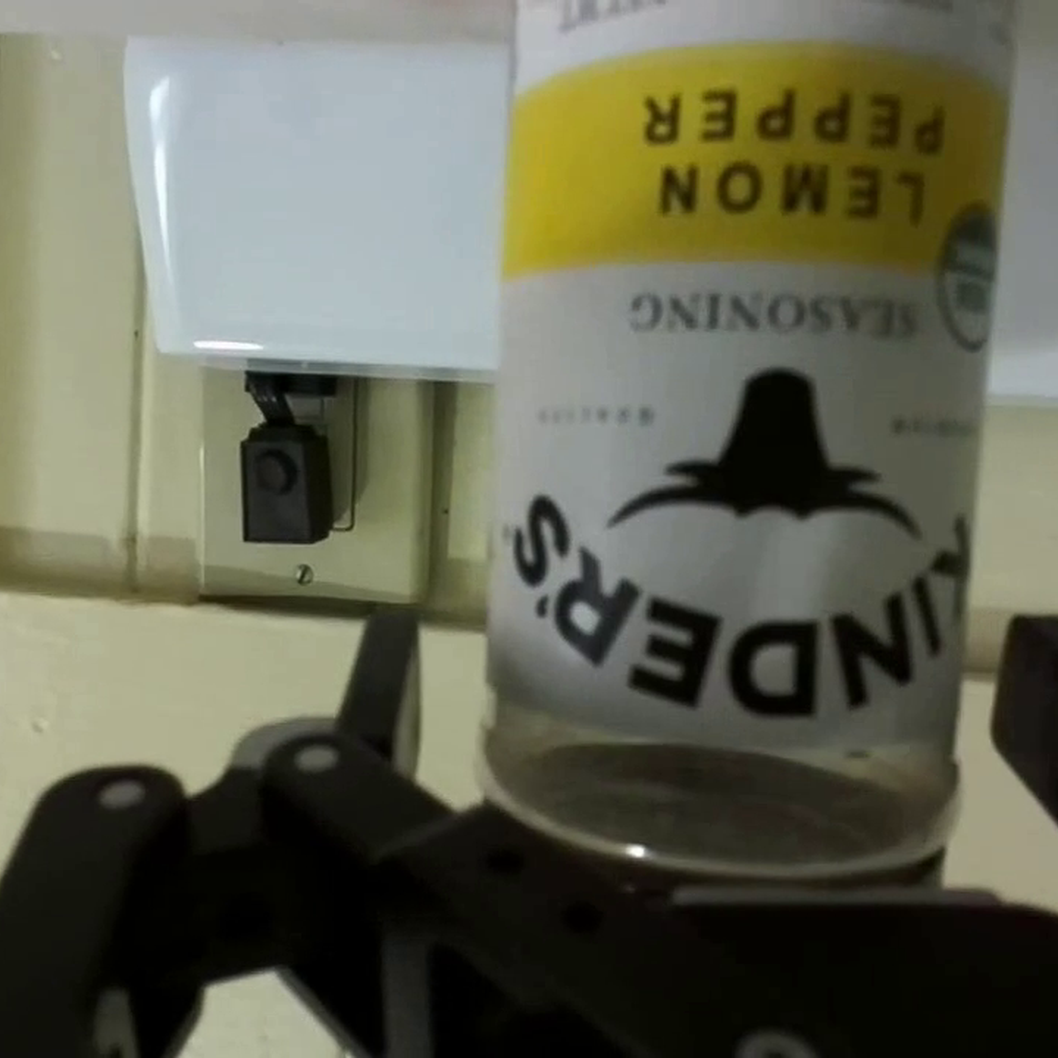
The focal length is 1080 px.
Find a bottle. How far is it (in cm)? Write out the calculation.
Location: (747, 485)
Opposite edges: (496, 424), (978, 447)
Span in the image = √((978 − 496)² + (447 − 424)²) = 483 px
Physical span ≈ 5.9 cm
Distance = focal length × physical span ÷ span in the image = 1080 × 5.9 ÷ 483 = 13.2 cm
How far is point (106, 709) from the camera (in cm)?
35.2
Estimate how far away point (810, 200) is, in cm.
12.0
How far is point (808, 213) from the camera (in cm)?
12.0
